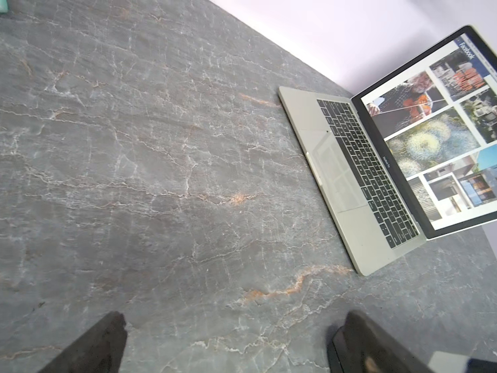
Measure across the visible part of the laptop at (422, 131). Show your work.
Actual size ~ 30.3 cm
Edges: (398, 69), (461, 230)
Size in the image = sqrt((461 - 398)**2 + (230 - 69)**2) = 173 px
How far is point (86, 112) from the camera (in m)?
0.227
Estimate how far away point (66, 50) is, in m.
0.245
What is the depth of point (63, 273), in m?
0.170
